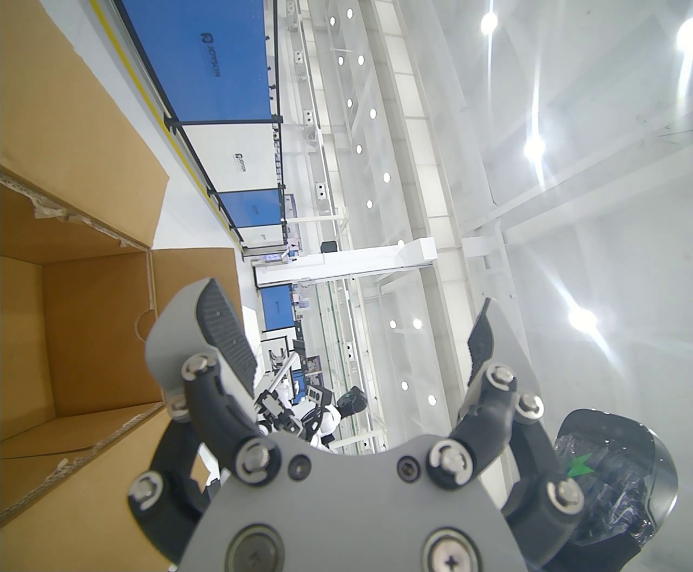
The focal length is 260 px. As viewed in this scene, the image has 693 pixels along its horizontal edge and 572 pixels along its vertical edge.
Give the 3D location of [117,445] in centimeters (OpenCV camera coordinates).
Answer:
(-23.6, 15.9, 24.0)

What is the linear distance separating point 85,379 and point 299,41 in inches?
373.23

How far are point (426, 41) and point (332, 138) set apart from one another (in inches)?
135.04

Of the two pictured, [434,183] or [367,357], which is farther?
[367,357]

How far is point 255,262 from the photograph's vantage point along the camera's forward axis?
6.32 meters

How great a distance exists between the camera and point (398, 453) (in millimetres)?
62

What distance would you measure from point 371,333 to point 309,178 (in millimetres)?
4651

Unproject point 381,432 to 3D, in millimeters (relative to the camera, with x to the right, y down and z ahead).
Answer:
(764, 3989, 6940)

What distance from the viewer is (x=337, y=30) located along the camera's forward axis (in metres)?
7.14

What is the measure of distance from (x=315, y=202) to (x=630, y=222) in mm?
6210

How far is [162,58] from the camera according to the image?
179.1 cm

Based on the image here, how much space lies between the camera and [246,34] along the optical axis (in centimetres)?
176.9

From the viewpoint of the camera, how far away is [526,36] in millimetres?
3415

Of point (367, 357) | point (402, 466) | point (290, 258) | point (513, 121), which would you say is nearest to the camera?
point (402, 466)

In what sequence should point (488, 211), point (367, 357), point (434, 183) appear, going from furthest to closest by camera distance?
point (367, 357) → point (434, 183) → point (488, 211)

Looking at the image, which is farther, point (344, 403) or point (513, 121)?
point (513, 121)

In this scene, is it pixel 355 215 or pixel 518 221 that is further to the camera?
pixel 355 215

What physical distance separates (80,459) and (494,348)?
331 mm

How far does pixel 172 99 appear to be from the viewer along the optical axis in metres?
2.11

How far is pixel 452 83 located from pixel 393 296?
4.74m

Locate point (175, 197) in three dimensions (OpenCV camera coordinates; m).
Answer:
(-1.718, -0.847, 2.416)

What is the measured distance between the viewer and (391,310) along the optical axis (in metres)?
7.13

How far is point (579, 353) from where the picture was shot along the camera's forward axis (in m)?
3.65
